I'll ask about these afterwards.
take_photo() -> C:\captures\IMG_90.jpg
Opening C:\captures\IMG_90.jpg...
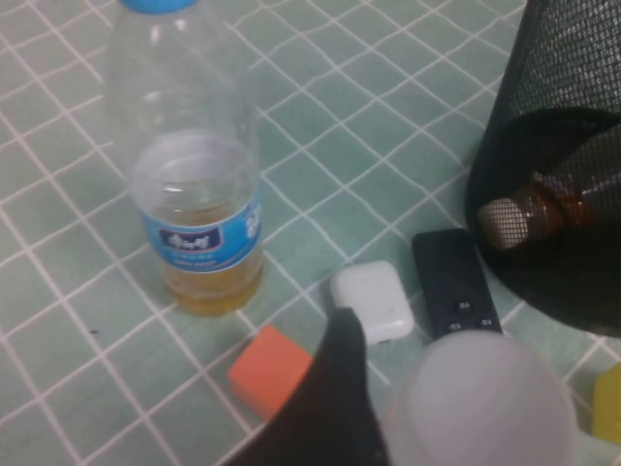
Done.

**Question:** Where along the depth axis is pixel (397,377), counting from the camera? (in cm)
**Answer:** It's roughly 41.2 centimetres from the lens.

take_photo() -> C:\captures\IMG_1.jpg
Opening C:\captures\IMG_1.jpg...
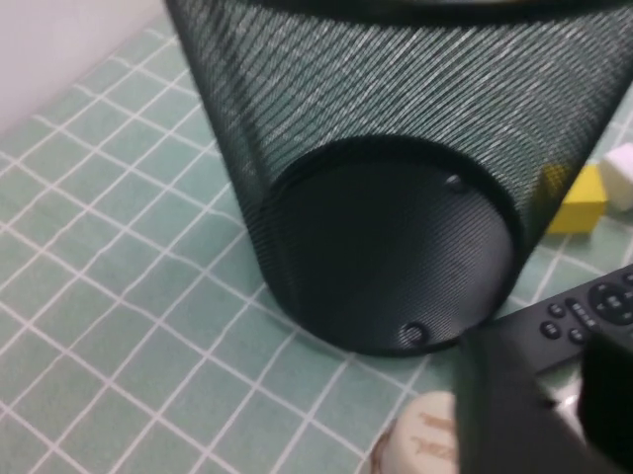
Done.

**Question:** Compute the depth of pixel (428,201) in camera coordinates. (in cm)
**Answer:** It's roughly 26.9 centimetres from the lens.

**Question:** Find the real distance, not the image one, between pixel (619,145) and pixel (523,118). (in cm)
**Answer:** Approximately 28.5 centimetres.

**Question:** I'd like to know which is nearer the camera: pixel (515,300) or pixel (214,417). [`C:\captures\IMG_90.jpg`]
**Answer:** Pixel (214,417) is the nearer one.

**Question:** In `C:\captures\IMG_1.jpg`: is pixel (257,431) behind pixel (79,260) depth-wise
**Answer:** nope

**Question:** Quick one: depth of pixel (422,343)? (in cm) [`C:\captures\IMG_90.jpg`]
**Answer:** The camera is 42.9 centimetres from pixel (422,343).

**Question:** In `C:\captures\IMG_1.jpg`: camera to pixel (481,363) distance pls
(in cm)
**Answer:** Pixel (481,363) sits about 9.5 centimetres away.

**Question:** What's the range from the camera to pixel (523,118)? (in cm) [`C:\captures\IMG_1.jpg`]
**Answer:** It's about 22.5 centimetres away.

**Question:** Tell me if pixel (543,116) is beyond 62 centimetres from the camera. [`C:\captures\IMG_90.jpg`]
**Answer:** nope

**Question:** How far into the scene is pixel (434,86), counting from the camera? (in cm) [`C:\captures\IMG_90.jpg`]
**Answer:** 65.0 centimetres.

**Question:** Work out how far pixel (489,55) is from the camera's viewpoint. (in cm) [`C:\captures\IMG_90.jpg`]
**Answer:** Its depth is about 67.8 centimetres.

